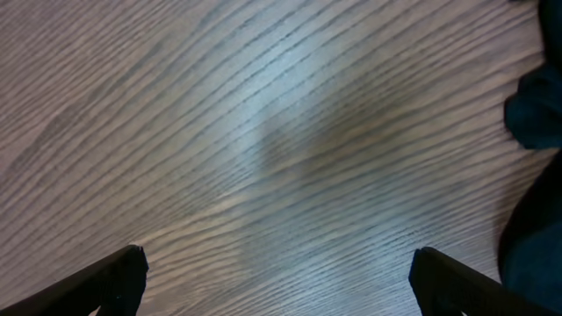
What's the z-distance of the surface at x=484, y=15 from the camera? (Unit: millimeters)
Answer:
173 millimeters
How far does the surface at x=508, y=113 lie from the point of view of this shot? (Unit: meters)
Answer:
0.182 meters
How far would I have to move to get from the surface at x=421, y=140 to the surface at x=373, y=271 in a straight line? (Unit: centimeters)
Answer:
10.7 centimeters
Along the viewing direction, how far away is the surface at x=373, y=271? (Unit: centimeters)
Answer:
22.2 centimeters
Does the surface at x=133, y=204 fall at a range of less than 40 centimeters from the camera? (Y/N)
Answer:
Y
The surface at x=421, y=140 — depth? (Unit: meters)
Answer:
0.195 meters
